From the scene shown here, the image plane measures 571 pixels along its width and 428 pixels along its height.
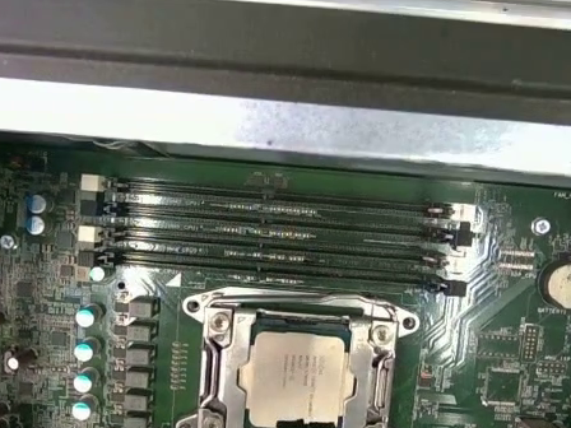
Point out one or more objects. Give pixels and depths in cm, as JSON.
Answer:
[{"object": "coin battery", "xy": [567, 280], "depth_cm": 21.7}, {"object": "case wall", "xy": [277, 65], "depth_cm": 6.8}]

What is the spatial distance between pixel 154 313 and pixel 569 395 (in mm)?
191

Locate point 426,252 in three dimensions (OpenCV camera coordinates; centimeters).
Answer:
(6.1, 1.7, 21.8)

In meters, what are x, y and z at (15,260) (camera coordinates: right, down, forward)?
(-0.119, 0.021, 0.219)

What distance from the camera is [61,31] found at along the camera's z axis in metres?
0.067

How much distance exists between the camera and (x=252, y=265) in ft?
0.719

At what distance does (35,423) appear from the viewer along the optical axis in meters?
0.221

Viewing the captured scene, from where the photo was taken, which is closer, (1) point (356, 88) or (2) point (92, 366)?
(1) point (356, 88)

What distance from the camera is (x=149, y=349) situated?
214 mm

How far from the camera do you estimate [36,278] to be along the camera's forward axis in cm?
21.9

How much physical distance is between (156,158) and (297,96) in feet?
0.528

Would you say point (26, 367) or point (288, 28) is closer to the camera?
point (288, 28)

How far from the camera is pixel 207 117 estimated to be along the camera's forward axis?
0.068 m

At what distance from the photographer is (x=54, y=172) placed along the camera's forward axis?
218 millimetres

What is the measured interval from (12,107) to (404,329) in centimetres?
19.0

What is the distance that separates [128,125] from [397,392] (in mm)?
194

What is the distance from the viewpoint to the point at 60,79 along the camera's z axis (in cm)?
6.8

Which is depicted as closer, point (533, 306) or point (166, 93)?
point (166, 93)
